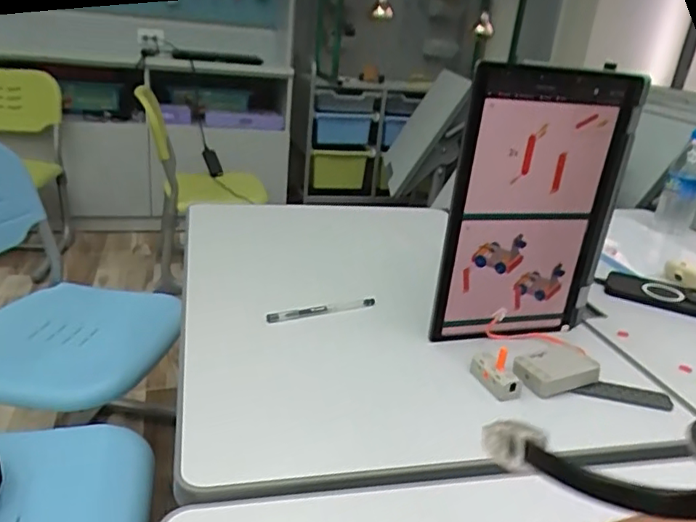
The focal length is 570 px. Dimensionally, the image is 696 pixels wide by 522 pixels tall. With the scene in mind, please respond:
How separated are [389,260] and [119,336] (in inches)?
22.11

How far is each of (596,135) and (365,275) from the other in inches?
28.95

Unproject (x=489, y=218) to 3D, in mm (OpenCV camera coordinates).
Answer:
(143, -43, 574)

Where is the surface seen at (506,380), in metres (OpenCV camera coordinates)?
(0.151, 0.114, 0.542)

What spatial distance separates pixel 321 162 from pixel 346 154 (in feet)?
0.33

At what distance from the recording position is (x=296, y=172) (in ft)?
7.02

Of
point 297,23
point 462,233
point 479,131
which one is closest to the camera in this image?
point 479,131

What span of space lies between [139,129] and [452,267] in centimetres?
168.1

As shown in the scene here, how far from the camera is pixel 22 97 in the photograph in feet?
5.97

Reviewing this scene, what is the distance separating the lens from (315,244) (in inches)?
45.61

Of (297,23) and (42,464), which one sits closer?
(42,464)

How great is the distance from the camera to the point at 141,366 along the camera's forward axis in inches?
41.31

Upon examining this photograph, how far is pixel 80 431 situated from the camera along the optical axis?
0.87 m

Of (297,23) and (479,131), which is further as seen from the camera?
(297,23)

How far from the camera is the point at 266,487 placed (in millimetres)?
427

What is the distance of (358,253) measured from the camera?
1.19 metres

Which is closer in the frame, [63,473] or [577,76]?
[577,76]

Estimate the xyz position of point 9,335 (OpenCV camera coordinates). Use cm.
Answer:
(-63.3, 13.9, 106.2)

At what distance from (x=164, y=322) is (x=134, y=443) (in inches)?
11.36

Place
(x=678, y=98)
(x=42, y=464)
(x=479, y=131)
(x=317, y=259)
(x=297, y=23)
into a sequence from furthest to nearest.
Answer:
1. (x=678, y=98)
2. (x=297, y=23)
3. (x=317, y=259)
4. (x=42, y=464)
5. (x=479, y=131)

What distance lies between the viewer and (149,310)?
3.801ft

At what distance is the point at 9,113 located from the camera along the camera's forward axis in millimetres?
1947

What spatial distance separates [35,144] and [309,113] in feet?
3.24
